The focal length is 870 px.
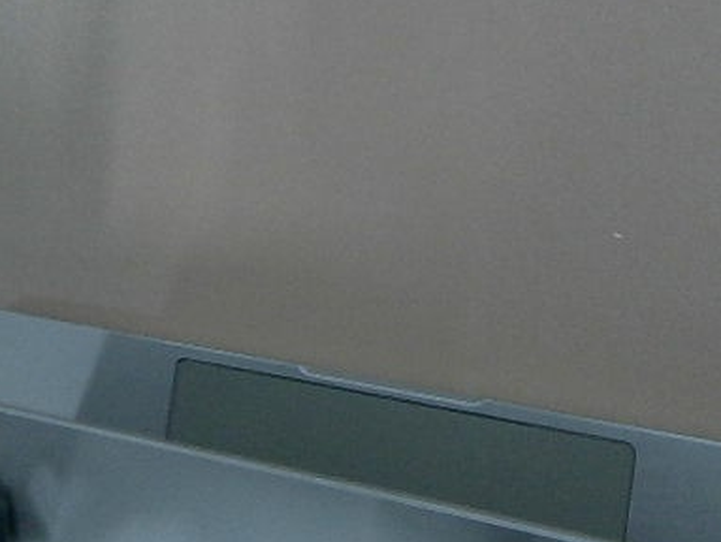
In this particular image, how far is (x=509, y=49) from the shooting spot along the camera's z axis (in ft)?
0.807

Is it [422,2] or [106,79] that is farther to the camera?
[106,79]

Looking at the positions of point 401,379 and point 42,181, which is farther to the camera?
point 42,181

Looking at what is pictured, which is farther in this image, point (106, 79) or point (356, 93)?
point (106, 79)

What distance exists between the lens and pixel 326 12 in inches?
10.52

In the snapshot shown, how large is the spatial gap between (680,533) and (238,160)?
0.546 ft

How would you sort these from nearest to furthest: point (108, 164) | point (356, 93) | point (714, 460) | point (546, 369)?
point (714, 460) → point (546, 369) → point (356, 93) → point (108, 164)

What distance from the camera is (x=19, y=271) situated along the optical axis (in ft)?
0.998

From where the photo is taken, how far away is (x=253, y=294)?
10.73 inches

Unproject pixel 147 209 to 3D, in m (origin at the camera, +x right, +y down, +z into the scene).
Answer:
(-0.069, -0.020, 0.287)

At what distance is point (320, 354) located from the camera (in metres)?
0.263

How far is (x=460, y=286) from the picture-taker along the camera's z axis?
0.249 meters

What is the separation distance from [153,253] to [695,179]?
16.8cm

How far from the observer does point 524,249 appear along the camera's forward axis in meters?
0.243

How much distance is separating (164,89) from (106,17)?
0.035 meters

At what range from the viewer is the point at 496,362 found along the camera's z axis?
24.4cm

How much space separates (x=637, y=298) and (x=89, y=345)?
0.169m

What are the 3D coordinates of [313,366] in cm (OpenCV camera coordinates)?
(-1.4, 2.8, 26.3)

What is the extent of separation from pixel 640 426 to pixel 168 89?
7.07 inches

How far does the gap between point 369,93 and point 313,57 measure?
0.023 m

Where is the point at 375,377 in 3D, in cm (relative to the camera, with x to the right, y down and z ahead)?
(0.4, 3.1, 25.5)

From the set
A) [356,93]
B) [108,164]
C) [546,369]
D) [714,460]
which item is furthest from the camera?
[108,164]

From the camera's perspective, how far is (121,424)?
0.278 m
